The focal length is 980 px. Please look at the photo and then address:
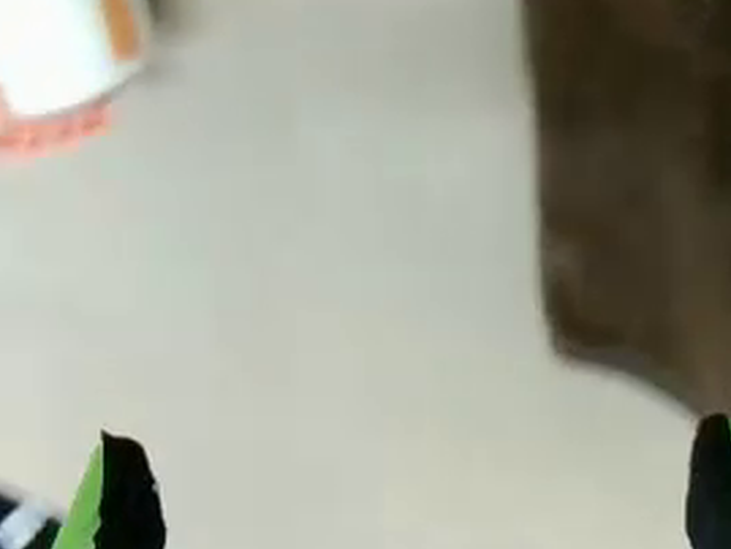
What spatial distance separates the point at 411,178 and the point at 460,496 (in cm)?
14.1

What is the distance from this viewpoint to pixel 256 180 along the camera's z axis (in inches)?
13.19

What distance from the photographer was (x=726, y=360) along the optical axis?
234 millimetres

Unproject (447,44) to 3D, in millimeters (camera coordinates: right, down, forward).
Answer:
(22, -62, 263)

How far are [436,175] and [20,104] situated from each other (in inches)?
5.03

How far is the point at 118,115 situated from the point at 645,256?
203 millimetres

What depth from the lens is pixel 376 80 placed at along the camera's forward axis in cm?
28.3

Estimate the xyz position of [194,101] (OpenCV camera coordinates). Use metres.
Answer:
(-0.058, -0.058, 0.329)

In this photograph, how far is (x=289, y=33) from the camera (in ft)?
0.953

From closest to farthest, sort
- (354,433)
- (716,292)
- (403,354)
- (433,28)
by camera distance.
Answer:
1. (716,292)
2. (433,28)
3. (403,354)
4. (354,433)

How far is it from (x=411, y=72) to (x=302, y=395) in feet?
0.529

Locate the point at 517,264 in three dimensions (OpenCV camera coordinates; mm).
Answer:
(46, -2, 295)

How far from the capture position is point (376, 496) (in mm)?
406

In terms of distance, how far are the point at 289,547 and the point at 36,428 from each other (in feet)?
0.588

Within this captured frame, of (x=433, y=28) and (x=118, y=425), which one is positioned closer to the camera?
(x=433, y=28)

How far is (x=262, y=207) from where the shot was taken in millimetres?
340

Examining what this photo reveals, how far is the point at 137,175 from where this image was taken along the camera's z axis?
369mm

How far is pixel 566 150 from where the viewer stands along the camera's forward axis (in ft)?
0.811

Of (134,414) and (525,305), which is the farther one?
(134,414)

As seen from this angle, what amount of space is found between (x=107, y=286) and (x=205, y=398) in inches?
2.55

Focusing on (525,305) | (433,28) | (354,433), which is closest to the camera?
(433,28)

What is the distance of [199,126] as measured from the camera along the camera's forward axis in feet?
1.095
